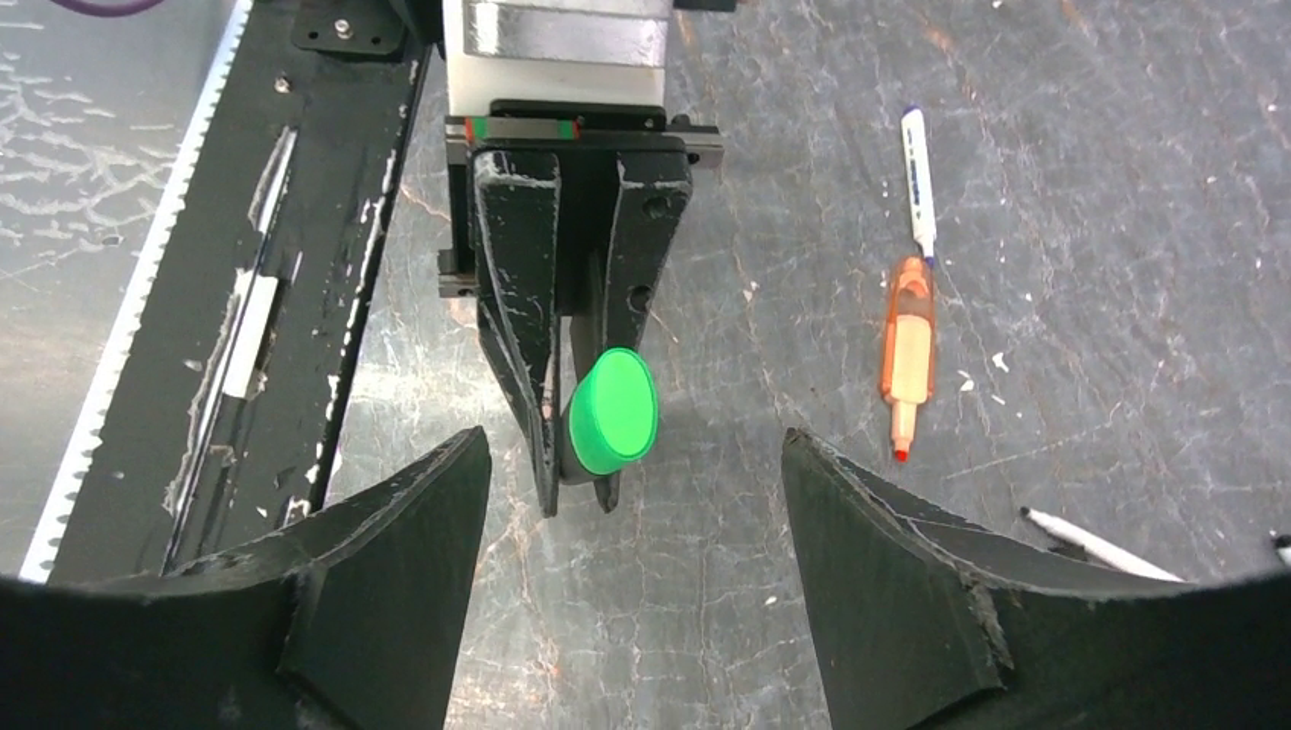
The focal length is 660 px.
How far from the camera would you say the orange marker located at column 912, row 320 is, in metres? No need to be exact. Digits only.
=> 0.35
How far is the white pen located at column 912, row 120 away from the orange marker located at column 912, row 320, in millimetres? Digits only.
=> 141
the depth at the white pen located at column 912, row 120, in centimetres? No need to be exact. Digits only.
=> 41
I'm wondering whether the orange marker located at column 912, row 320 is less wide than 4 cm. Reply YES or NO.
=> YES.
